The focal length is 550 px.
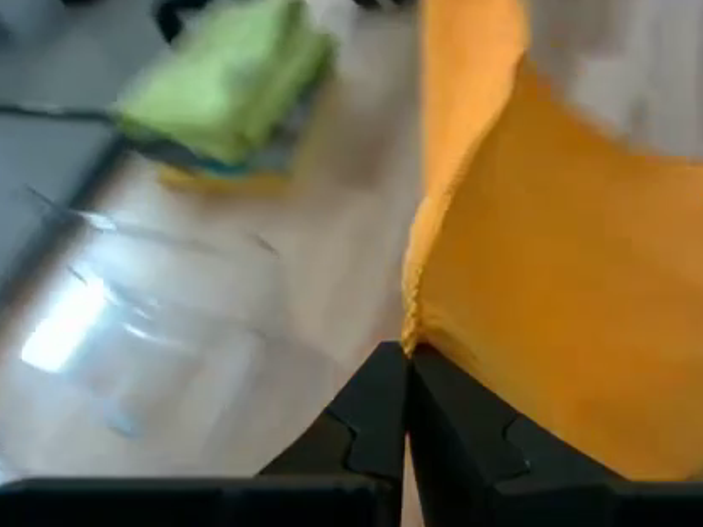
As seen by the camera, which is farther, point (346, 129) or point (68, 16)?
point (68, 16)

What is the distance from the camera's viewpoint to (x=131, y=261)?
480 mm

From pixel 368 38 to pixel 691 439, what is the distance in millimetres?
490

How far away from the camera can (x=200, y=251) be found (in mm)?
465

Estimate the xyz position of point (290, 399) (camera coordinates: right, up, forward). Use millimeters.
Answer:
(-40, -89, 359)

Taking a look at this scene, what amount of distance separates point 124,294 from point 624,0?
0.530m

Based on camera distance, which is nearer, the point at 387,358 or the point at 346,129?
the point at 387,358

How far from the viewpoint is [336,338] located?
0.378m

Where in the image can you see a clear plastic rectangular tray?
(90, 348)

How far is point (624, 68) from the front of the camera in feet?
1.518

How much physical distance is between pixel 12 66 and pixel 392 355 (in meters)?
3.525

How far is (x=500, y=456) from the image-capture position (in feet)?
0.203

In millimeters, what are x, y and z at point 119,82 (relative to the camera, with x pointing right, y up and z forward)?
(-1071, 836, 2567)

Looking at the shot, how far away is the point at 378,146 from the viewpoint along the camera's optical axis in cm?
48.4

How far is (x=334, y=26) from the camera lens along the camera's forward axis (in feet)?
2.058

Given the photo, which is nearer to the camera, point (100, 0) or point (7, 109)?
point (7, 109)

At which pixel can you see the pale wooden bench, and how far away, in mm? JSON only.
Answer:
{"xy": [370, 170], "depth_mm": 469}

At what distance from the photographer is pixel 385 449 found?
2.50 inches

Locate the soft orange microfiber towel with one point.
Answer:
(615, 305)

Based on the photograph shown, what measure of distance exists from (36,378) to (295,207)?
24.4 centimetres
